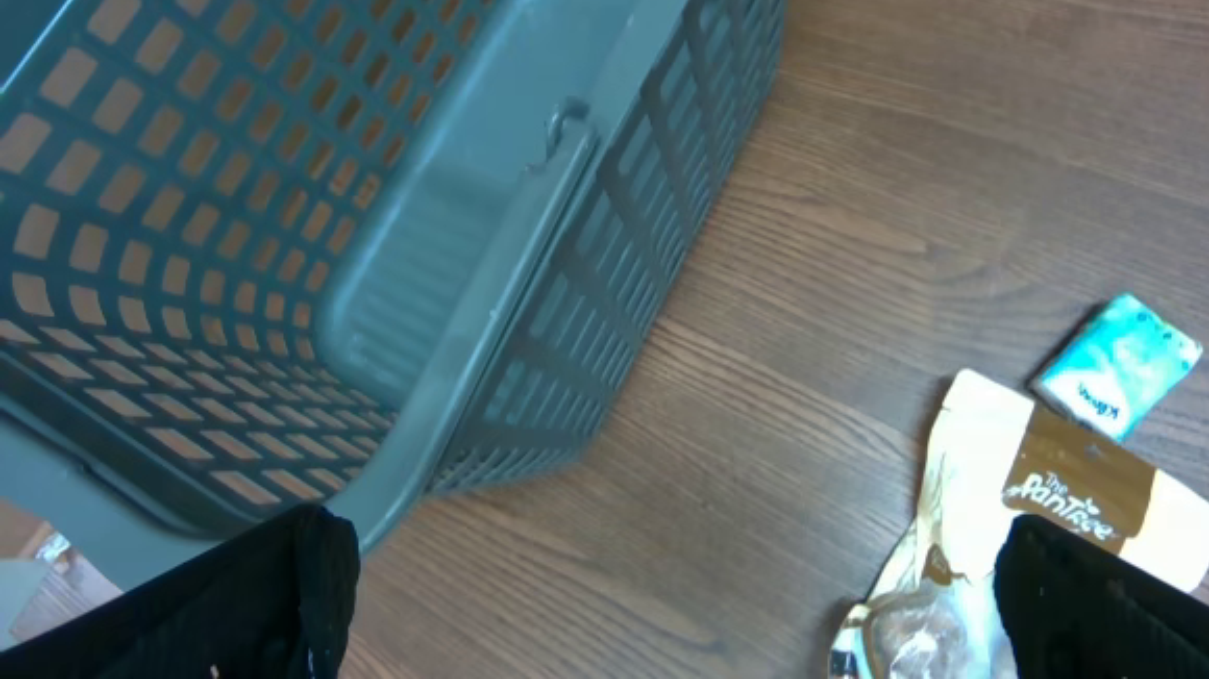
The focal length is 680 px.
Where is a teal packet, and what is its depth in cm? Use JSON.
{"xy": [1128, 357], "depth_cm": 37.7}
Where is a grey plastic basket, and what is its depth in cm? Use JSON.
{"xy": [372, 138], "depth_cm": 47.3}
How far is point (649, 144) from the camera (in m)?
0.27
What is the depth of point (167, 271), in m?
0.38
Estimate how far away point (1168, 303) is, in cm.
40.9
